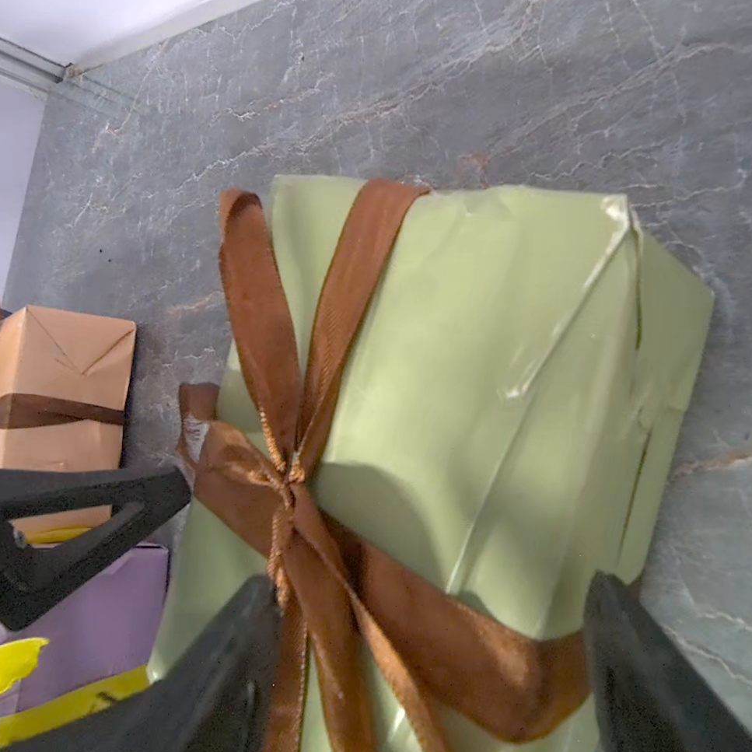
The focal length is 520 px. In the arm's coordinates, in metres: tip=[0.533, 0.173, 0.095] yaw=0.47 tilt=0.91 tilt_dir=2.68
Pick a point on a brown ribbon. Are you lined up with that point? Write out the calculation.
Brown ribbon: pixel (446, 654)
Where the gripper would land if lowered straight down: (466, 596)
Error right in the image ≈ -0.005 m
Error up in the image ≈ -0.011 m
Image right, in the arm's axes = (cos(yaw), sin(yaw)) = (cos(0.47), sin(0.47)) = (0.892, 0.453)
Image up, in the arm's axes = (-sin(yaw), cos(yaw)) = (-0.453, 0.892)
Move = error right · image right + error up · image up = -0.005 · (0.892, 0.453) + (-0.011) · (-0.453, 0.892) = (0.001, -0.012) m
New position = tip + move = (0.533, 0.173) + (0.001, -0.012) = (0.534, 0.161) m
Distance to move = √(0.001² + (-0.012)²) = 0.012 m
Lined up (within 0.02 m)? 0.012 < 0.02, so yes
